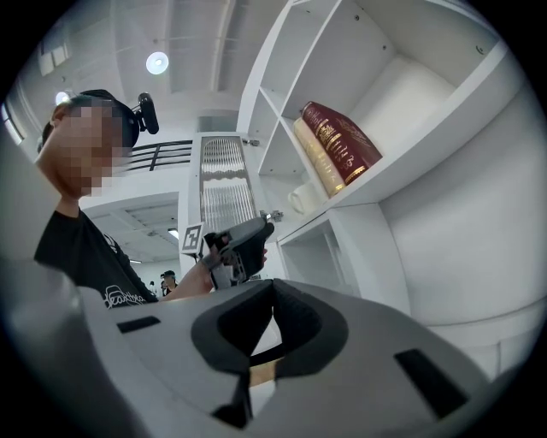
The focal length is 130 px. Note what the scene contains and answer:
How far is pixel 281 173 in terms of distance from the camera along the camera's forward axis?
1.994ft

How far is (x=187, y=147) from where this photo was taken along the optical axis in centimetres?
208.4

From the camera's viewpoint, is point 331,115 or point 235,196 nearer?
point 331,115

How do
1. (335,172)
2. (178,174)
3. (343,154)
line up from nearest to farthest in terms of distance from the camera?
(343,154), (335,172), (178,174)

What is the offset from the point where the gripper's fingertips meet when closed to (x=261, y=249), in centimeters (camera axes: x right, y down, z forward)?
(-1.8, 1.1, 15.2)

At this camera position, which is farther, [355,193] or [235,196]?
[235,196]

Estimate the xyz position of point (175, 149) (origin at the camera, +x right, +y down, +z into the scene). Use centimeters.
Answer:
(-190.2, -132.6, 197.2)

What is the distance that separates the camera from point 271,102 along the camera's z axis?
1.203 feet

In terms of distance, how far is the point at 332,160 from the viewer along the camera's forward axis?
21.7 cm

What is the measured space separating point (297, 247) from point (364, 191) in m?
0.327

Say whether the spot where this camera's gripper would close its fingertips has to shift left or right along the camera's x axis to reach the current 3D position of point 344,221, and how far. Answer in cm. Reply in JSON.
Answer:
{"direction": "right", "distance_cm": 14.3}

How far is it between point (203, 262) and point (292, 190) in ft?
1.621

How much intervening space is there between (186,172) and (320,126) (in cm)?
205.2

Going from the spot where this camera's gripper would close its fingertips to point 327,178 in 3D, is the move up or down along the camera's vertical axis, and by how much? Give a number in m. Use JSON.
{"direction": "up", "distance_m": 0.129}

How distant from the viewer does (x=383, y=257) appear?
239mm

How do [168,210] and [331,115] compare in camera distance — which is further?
[168,210]

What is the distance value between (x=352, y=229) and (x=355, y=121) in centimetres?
37.8

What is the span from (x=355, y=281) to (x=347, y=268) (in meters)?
0.028

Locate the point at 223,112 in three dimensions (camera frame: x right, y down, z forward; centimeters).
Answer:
(-127.7, -266.4, 261.6)

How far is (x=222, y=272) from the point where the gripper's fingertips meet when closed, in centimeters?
14.8

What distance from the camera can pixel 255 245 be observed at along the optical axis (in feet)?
0.835

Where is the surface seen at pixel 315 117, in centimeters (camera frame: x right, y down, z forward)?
(8.9, -21.2, 22.7)

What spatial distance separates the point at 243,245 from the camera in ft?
0.826

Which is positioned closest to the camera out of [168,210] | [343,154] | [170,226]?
[343,154]

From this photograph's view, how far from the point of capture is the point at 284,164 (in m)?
0.555

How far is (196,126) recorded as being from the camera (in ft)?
8.398

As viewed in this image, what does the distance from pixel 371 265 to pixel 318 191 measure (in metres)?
0.188
